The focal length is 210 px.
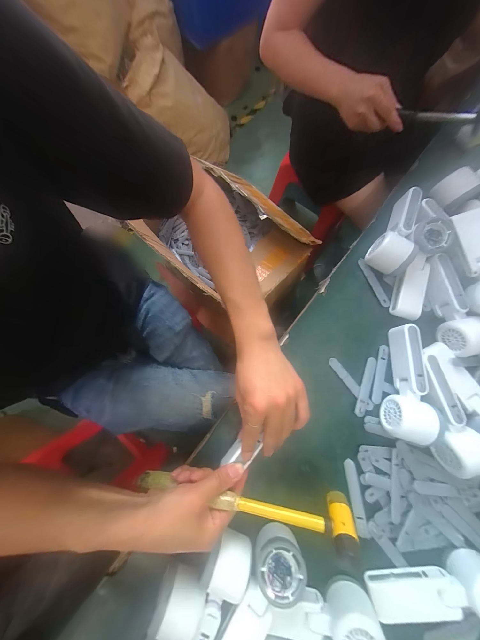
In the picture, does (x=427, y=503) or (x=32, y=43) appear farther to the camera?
(x=427, y=503)

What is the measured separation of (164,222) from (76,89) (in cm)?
60.6

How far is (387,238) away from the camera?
0.336 meters

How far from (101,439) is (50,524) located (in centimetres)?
60.8

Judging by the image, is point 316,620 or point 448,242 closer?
point 316,620

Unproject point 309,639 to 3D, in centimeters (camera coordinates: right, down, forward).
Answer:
(8.3, 38.3, 25.0)

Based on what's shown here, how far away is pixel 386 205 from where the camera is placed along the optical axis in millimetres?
414

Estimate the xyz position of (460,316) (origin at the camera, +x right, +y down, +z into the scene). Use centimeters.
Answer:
(34.5, -0.5, 32.7)

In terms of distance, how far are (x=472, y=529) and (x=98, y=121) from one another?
657mm

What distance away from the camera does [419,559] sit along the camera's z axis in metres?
0.286

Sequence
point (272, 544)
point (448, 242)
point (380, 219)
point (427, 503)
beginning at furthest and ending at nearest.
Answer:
point (380, 219) → point (448, 242) → point (427, 503) → point (272, 544)

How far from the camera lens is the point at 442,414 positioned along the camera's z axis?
0.299 meters

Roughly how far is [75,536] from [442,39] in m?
0.988

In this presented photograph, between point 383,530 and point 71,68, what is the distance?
0.601 meters

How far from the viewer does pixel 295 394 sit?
252 mm

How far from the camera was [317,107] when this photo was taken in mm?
446

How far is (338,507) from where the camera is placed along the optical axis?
0.770 feet

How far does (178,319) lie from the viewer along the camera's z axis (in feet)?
1.534

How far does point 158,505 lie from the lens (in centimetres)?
23.4

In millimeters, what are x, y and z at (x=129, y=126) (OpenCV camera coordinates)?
(-104, -182, 197)

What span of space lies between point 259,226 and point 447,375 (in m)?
0.591

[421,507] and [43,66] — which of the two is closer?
[43,66]

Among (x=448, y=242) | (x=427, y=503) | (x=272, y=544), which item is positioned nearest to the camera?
(x=272, y=544)
